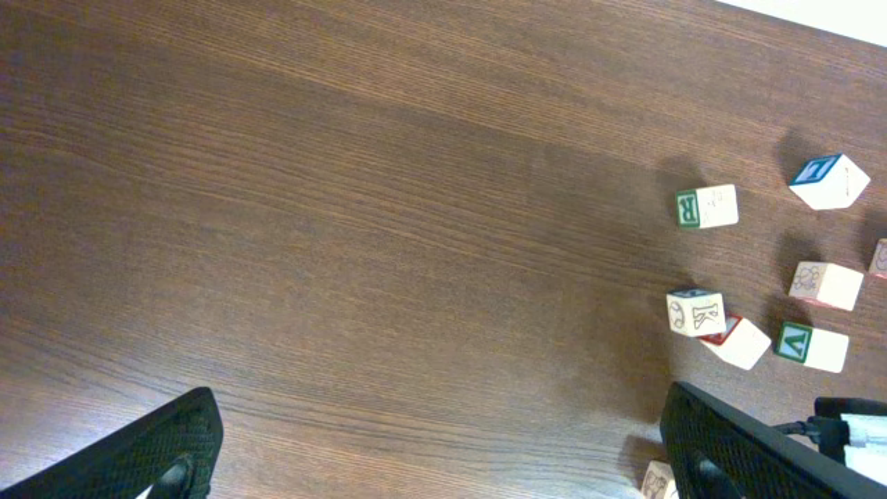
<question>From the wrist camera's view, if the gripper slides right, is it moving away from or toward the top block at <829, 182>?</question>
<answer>Toward</answer>
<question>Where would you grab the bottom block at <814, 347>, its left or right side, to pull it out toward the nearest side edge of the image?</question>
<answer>Right</answer>
